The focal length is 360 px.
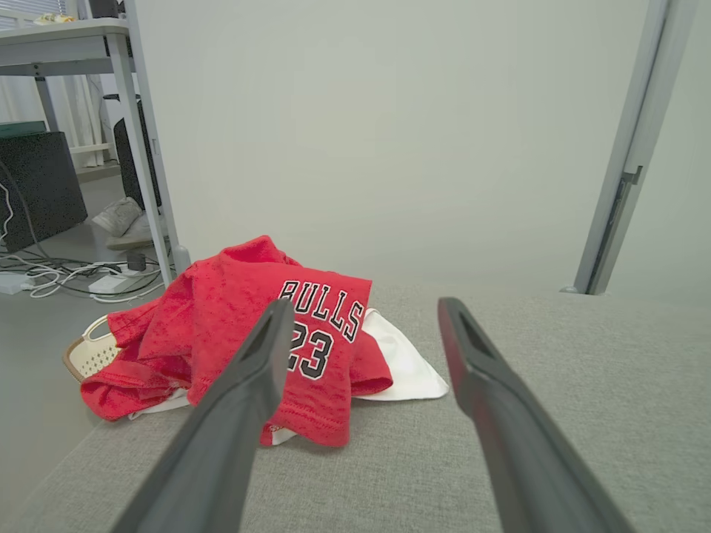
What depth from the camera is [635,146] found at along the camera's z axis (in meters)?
0.64

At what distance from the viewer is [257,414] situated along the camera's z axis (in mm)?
78

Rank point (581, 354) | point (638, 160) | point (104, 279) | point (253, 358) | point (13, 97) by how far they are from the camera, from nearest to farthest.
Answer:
point (253, 358) → point (581, 354) → point (638, 160) → point (104, 279) → point (13, 97)

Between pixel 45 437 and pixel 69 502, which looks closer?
pixel 69 502

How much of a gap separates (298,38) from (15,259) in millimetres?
1590

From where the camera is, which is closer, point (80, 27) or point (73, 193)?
point (80, 27)

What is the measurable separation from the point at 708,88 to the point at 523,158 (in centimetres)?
31.3

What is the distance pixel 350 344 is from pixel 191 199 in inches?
32.71

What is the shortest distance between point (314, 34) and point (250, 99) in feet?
0.62

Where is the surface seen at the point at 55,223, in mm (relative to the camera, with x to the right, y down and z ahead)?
(-1428, -202, 1768)

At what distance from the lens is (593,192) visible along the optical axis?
689 mm

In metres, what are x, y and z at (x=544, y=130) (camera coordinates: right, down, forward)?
(0.359, -0.257, 0.673)

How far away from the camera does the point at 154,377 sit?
0.936ft

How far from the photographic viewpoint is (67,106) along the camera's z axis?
109.66 inches

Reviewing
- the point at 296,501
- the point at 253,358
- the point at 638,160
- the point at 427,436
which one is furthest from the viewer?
the point at 638,160

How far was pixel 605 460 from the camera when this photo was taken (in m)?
0.22

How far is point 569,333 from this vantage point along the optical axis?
36.7 cm

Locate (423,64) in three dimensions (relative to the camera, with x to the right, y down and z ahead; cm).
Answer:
(12.8, -38.0, 68.7)

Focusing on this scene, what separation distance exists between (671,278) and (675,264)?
3.1 centimetres

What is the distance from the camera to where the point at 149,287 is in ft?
4.41

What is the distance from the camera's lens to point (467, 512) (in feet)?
0.66

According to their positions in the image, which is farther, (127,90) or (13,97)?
(13,97)

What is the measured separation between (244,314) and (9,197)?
1930 mm
